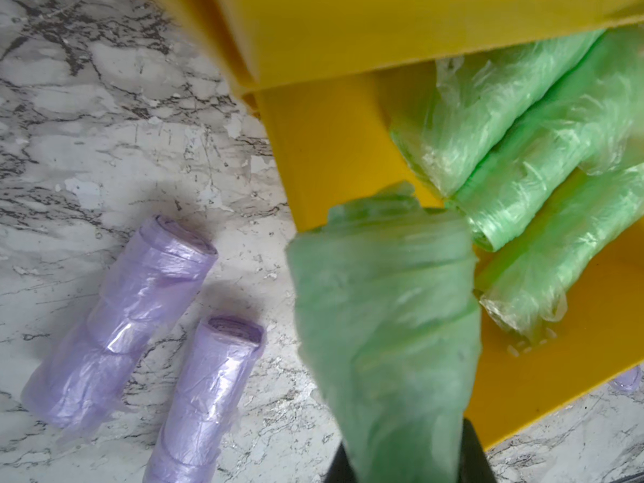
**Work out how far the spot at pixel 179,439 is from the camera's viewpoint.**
23.5 cm

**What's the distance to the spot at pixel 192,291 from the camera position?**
22.1 cm

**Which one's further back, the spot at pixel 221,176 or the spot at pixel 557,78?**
the spot at pixel 221,176

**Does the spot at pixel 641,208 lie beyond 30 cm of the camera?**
no

